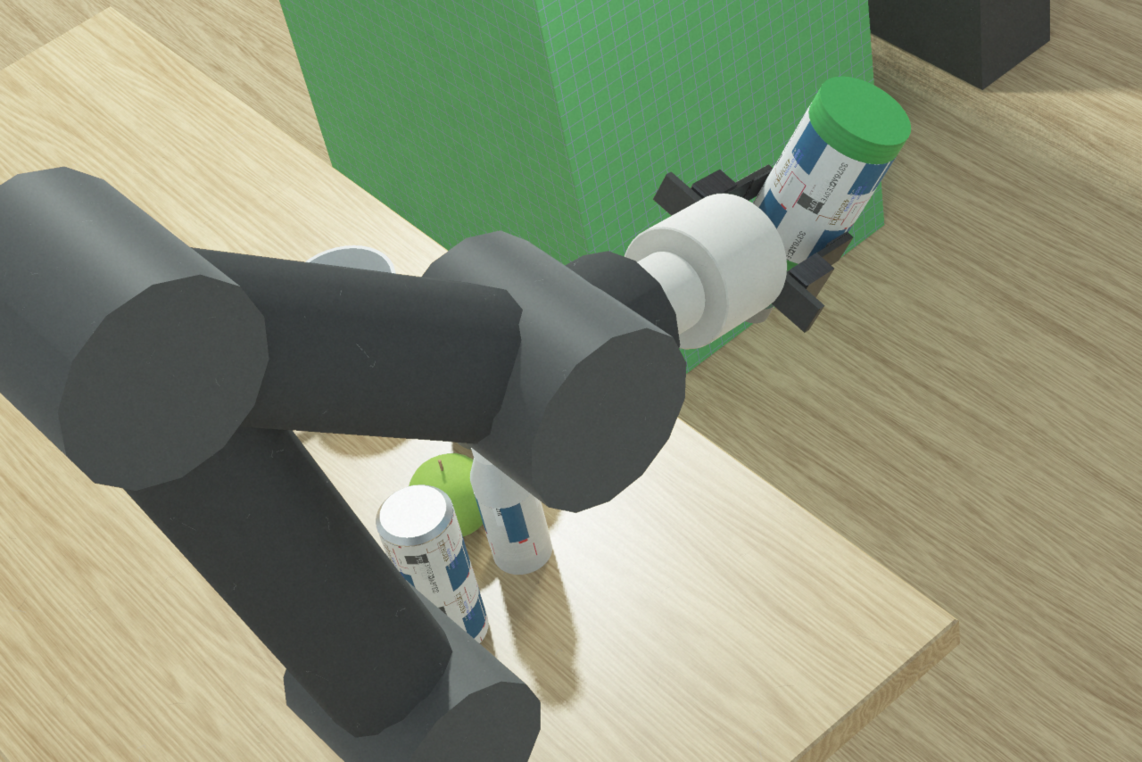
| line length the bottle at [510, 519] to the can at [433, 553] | 0.3 ft. |
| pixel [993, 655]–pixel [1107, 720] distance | 0.5 ft. |
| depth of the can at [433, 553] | 4.5 ft. |
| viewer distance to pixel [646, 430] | 3.5 ft. |
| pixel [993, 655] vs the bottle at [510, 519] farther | Pixel [993, 655]. |
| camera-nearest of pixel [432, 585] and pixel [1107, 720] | Pixel [432, 585]. |
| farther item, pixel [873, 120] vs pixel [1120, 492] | Pixel [1120, 492]. |
